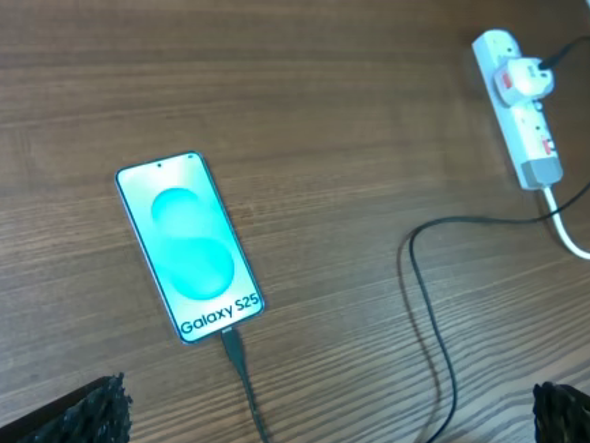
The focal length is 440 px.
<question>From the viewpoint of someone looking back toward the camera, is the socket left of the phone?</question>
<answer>yes</answer>
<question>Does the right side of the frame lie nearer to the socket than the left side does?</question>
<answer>yes</answer>
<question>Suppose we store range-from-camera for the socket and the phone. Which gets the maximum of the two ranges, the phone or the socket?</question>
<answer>the socket</answer>
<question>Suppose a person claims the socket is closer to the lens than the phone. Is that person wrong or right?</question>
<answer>wrong</answer>
